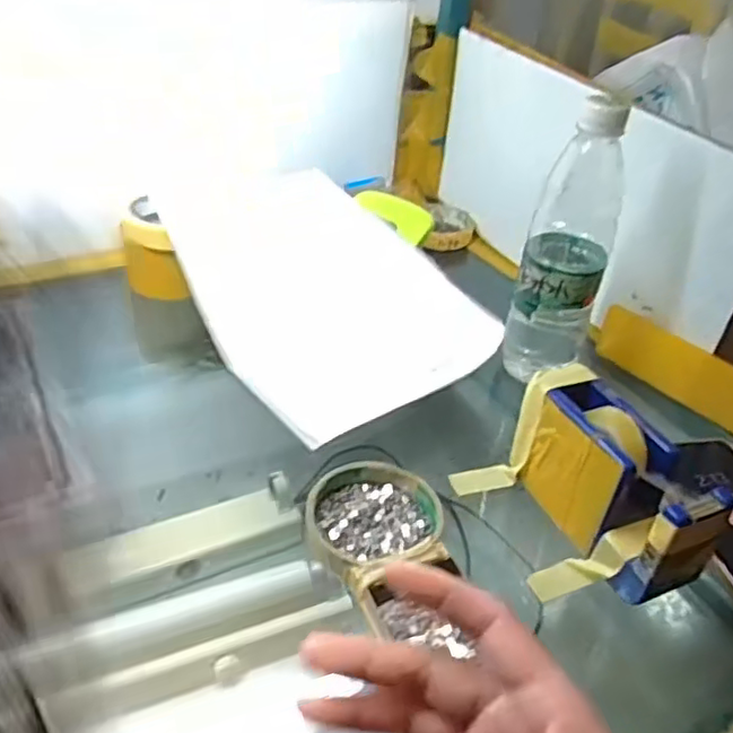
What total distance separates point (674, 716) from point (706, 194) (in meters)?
0.457

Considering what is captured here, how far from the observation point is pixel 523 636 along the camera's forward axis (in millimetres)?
247

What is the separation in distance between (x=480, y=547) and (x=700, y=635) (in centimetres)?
20.4

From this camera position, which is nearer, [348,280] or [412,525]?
[412,525]

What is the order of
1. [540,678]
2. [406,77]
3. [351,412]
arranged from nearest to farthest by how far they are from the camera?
[540,678], [351,412], [406,77]

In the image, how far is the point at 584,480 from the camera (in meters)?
0.417

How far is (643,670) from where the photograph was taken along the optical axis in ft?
2.073

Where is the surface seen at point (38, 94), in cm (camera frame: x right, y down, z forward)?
(-33.1, -27.5, 68.5)

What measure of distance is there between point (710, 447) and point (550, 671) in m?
0.320

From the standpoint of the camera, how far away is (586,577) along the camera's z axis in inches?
16.39

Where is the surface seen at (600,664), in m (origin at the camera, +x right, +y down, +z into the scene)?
(0.226, 0.289, 0.656)

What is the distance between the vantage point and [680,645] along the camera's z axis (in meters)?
0.611

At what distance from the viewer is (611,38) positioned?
0.796 m

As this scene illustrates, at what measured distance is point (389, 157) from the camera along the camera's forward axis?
2.728ft

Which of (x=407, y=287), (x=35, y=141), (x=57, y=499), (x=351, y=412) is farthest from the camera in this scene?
(x=35, y=141)

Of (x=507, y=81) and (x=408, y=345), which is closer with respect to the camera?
(x=408, y=345)

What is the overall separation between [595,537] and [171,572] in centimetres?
36.1

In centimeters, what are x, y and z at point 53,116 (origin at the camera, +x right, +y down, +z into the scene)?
(-32.1, -25.6, 69.6)

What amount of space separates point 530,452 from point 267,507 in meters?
0.274

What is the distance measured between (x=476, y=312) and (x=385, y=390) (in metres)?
0.117

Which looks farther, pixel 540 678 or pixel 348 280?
pixel 348 280

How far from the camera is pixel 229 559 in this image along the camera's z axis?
60.6 centimetres

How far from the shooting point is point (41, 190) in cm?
71.6
